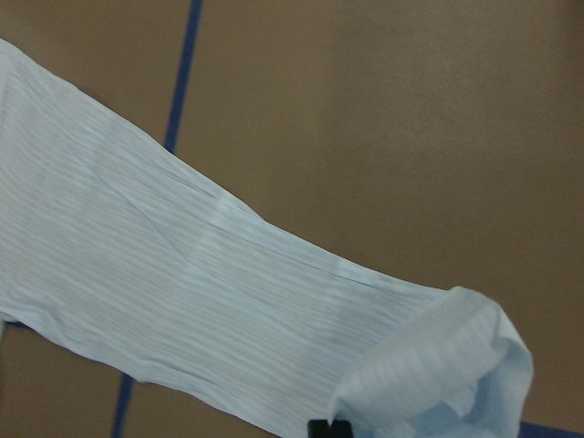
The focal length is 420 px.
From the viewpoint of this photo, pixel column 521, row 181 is 254 mm away.
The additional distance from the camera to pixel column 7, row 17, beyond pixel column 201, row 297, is 76 mm.
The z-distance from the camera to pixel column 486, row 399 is 194 mm.
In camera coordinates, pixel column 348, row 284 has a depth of 266 mm.
